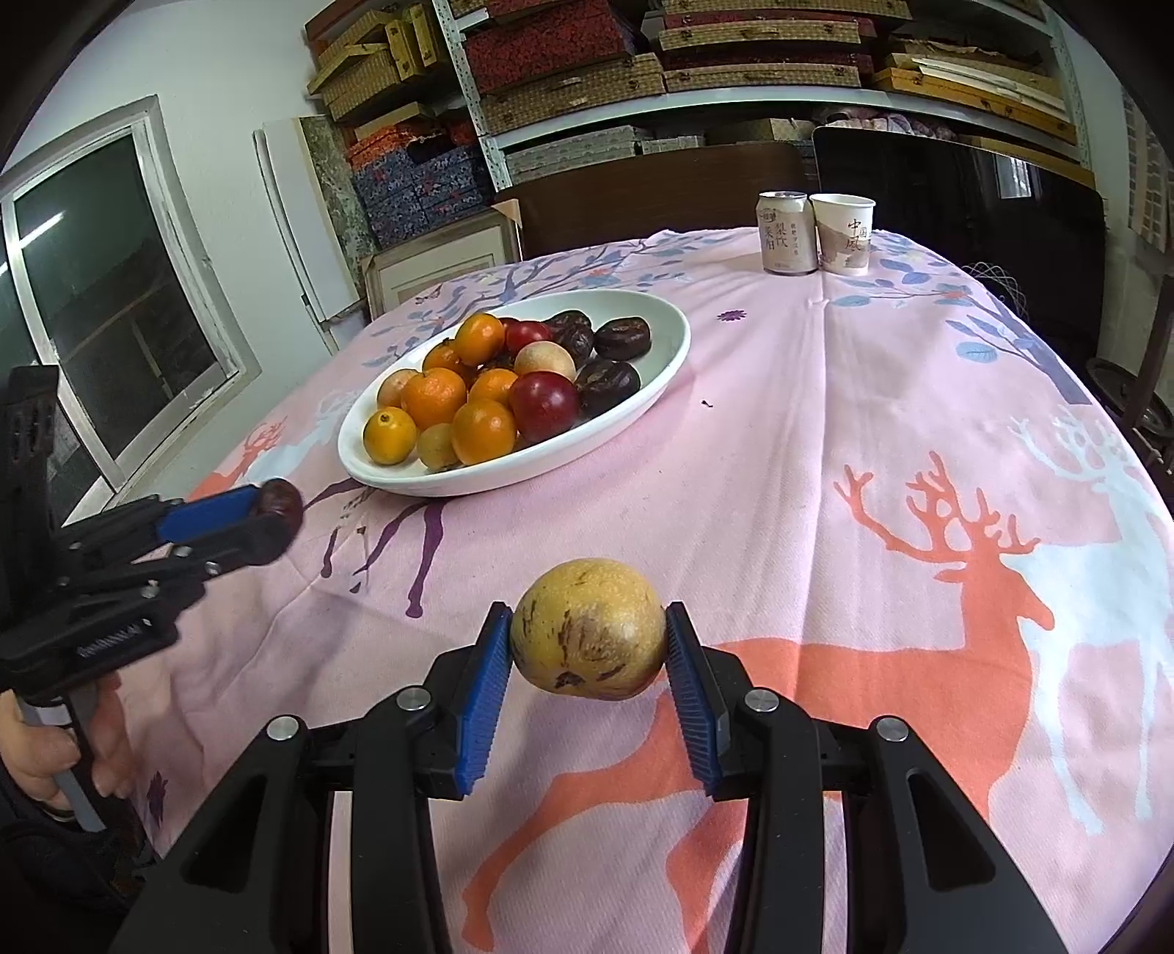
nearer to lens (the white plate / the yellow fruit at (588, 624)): the yellow fruit
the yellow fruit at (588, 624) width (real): 3.8 centimeters
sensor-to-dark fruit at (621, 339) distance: 29.6 centimeters
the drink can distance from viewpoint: 36.3 centimeters
